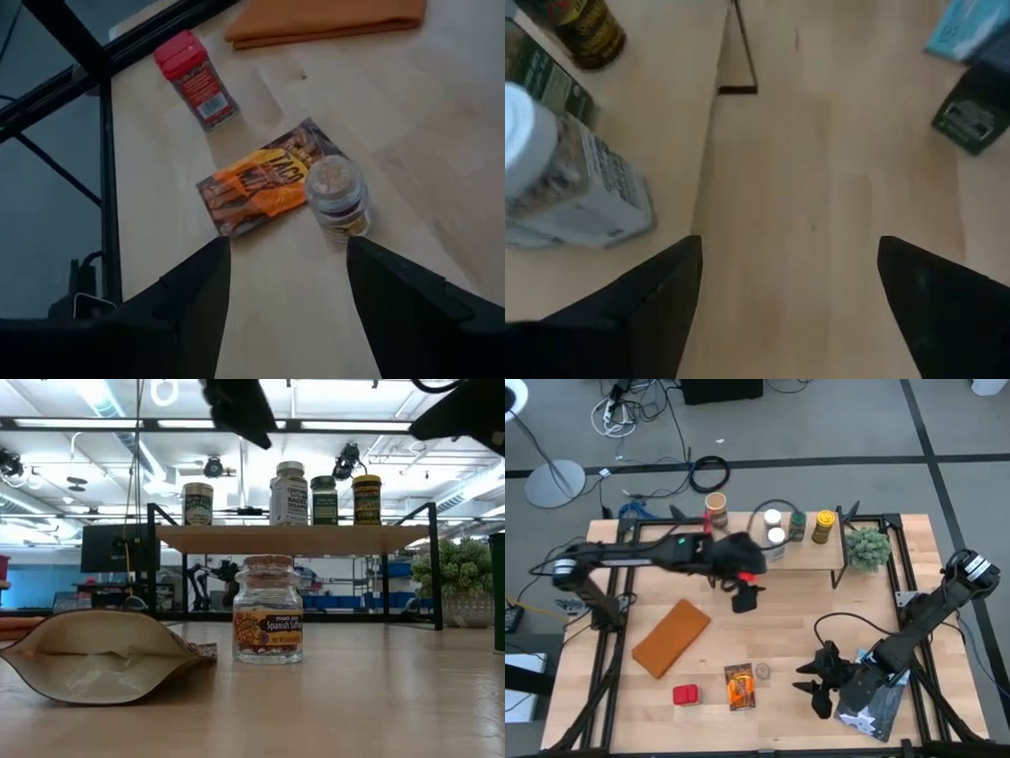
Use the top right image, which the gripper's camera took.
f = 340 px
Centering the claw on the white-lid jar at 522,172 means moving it 10.0 centimeters left and 1.9 centimeters up.
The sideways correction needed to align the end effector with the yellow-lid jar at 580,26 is 13.1 centimeters left.
